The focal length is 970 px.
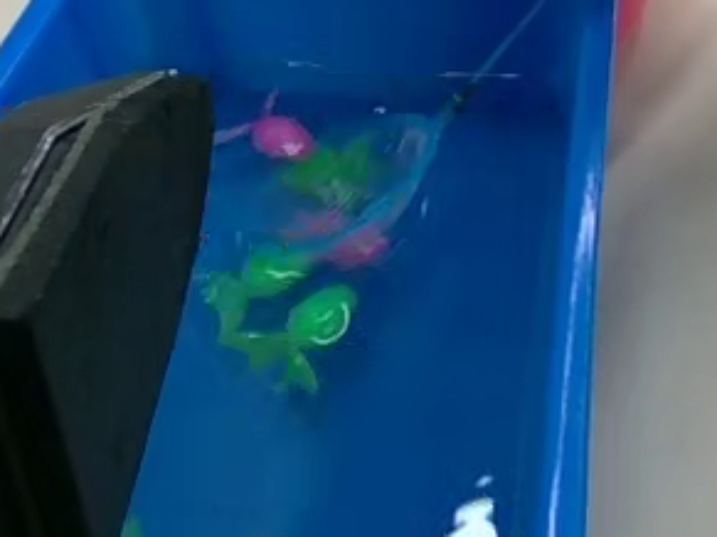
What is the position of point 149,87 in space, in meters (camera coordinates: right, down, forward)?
(-0.018, -0.016, 0.086)

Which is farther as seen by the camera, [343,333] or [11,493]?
[343,333]

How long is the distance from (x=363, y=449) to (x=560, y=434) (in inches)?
3.33

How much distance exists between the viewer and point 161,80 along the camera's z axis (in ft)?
0.29

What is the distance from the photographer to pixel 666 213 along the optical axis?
0.35 metres

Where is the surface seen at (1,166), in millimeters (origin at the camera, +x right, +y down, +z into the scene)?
(-25, -8, 73)

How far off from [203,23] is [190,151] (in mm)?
275

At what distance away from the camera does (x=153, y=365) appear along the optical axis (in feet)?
0.28

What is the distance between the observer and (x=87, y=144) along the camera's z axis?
0.241 ft

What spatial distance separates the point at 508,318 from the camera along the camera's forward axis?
0.30 m

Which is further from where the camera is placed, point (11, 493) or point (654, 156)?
point (654, 156)

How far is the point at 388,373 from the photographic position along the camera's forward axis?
30.5 centimetres

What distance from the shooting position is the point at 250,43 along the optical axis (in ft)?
1.16

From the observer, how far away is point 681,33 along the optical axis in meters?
0.40

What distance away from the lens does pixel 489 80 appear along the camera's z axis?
337 mm

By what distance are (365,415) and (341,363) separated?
19 mm

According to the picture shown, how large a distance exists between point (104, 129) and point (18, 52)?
263 millimetres

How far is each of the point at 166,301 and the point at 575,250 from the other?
0.563ft

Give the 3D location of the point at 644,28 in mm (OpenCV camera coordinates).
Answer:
(125, -105, 407)

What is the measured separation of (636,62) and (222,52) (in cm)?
17.1
